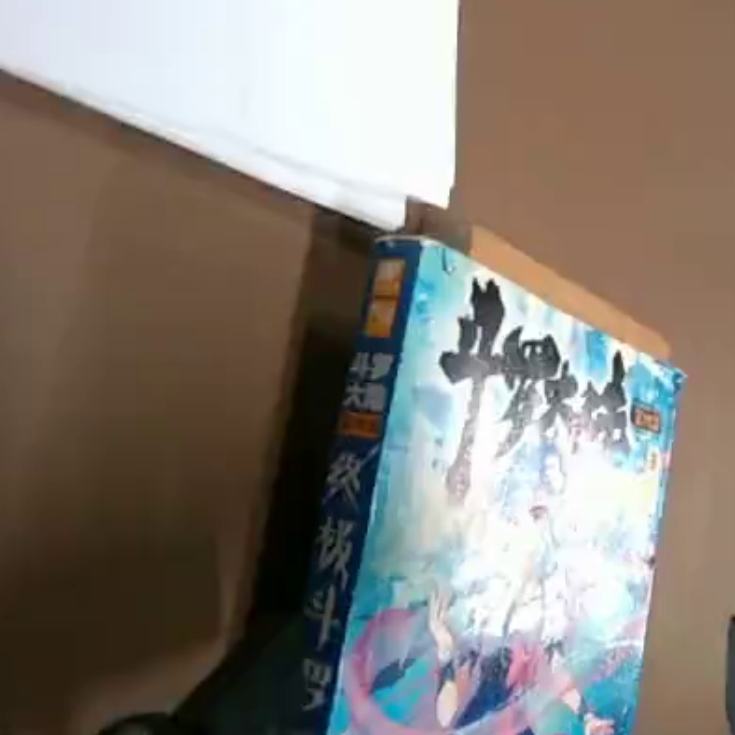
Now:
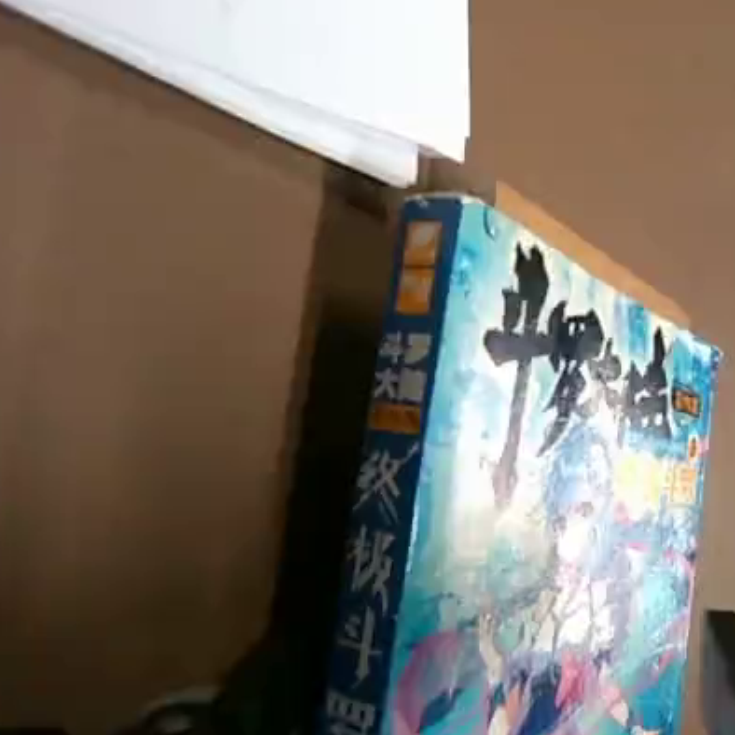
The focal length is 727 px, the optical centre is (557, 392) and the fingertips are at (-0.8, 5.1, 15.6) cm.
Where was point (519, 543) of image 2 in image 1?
[471, 538]
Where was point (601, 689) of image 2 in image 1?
[553, 675]
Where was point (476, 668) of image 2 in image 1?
[427, 644]
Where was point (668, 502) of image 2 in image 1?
[626, 510]
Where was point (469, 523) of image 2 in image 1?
[422, 516]
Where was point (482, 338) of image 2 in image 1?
[438, 359]
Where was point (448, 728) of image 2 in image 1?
[399, 693]
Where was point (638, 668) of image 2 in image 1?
[591, 661]
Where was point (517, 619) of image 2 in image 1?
[467, 604]
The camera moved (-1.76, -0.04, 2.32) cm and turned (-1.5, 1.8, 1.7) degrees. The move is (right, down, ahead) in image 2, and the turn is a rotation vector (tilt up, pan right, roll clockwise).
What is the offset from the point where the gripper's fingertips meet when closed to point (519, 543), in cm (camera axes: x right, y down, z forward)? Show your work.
Same point in image 1: (471, 538)
Lens distortion: small
With the camera's turn undone = (471, 538) rotated by (1.5, -1.8, -1.7) degrees = (452, 522)
Disparity in x = 452 - 519 = -67 px
Pixels from centre = 452 - 557 = -105 px
Depth = (focal length * move right - pixels from centre * move ahead) / disparity = (727 * (-1.76) - (-105) * 2.32) / (-67) = (-1279.52 - (-243.6)) / (-67) = -1035.92 / (-67) = 15.5 cm
Right of the camera = (x - centre x) * depth / focal length = (519 - 557) * 15.5 / 727 = -0.8 cm
Down from the camera = (y - centre y) * depth / focal length = (543 - 392) * 15.5 / 727 = 3.2 cm
From the fingertips = (right, down, depth) - fingertips = (-0.8, 3.2, 15.5) - (-0.8, 5.1, 15.6) = (0.0, -1.9, -0.1) cm
Would closing now pinch that exact spot? no
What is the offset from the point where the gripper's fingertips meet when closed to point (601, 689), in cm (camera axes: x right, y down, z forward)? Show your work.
Same point in image 1: (553, 675)
Lens distortion: small
With the camera's turn undone = (553, 675) rotated by (1.5, -1.8, -1.7) degrees = (538, 654)
Disparity in x = 538 - 601 = -63 px
Pixels from centre = 538 - 557 = -19 px
Depth = (focal length * move right - pixels from centre * move ahead) / disparity = (727 * (-1.76) - (-19) * 2.32) / (-63) = (-1279.52 - (-44.08)) / (-63) = -1235.44 / (-63) = 19.6 cm
Right of the camera = (x - centre x) * depth / focal length = (601 - 557) * 19.6 / 727 = 1.2 cm
Down from the camera = (y - centre y) * depth / focal length = (689 - 392) * 19.6 / 727 = 8.0 cm
From the fingertips = (right, down, depth) - fingertips = (1.2, 8.0, 19.6) - (-0.8, 5.1, 15.6) = (2.0, 2.9, 4.0) cm
Would closing now pinch that exact spot? no
